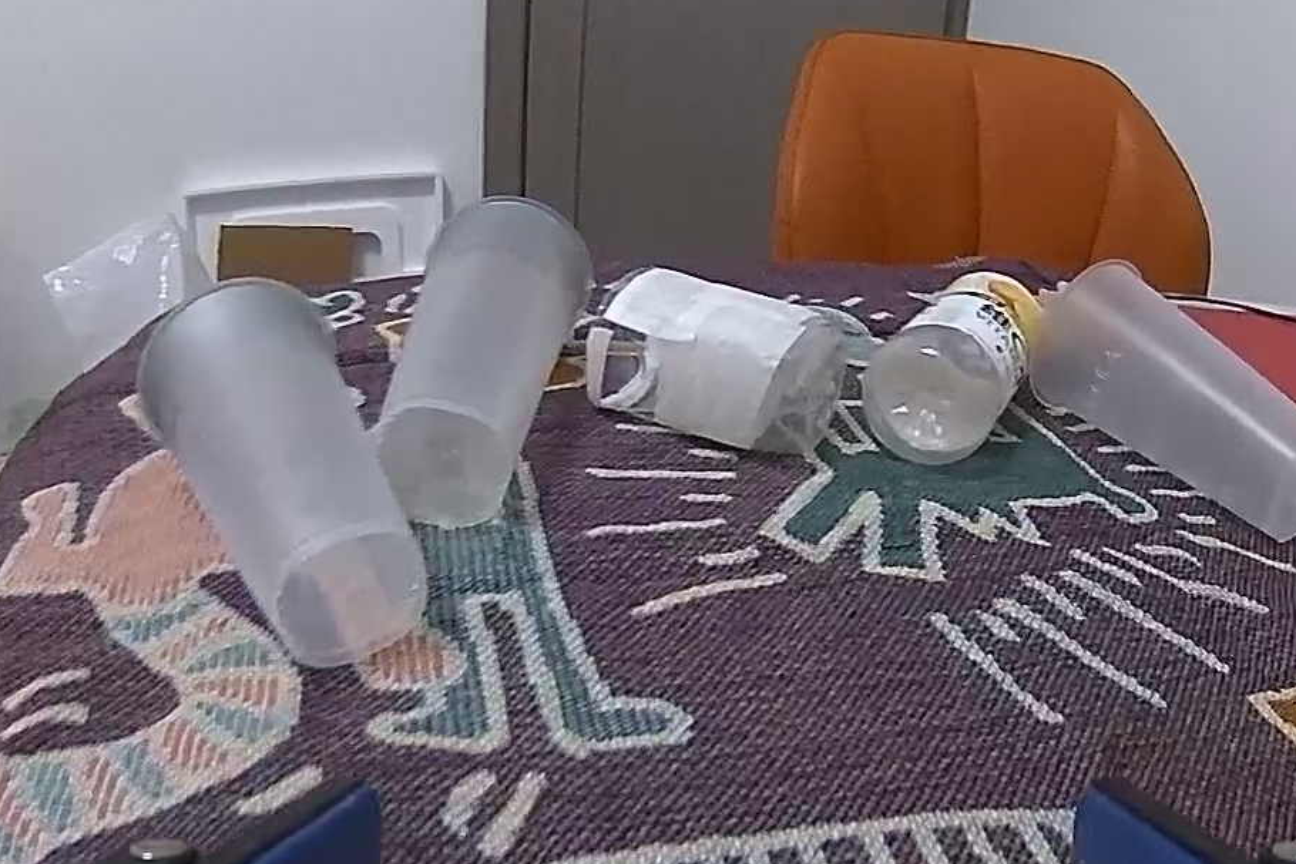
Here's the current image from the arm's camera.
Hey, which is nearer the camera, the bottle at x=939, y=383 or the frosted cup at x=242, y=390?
the frosted cup
